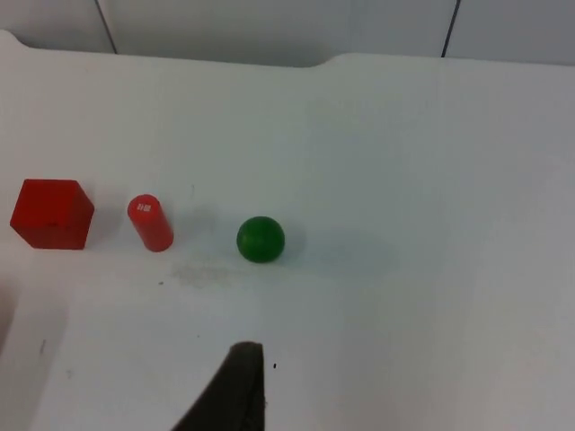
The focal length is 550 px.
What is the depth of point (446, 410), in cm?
44.9
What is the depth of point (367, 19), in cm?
60.9
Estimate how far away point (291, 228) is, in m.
0.54
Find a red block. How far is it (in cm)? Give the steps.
Location: (52, 213)
Edges: (50, 247), (53, 179)
Apparent size = √((53 − 50)² + (247 − 179)²) = 68 px
Actual size ≈ 6.6 cm
Distance from the camera = focal length × actual size ÷ apparent size = 550 × 6.6 ÷ 68 = 53.4 cm
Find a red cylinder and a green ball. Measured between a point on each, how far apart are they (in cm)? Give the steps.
Red cylinder: pixel (146, 215), depth ≈ 47.8 cm
Green ball: pixel (260, 240), depth ≈ 49.2 cm
Offset in the image plane ≈ 10.1 cm
Depth offset = 49.2 − 47.8 = 1.4 cm
Total distance = √(offset in the image plane² + depth offset²) = √(10.1² + 1.4²) = 10.2 cm
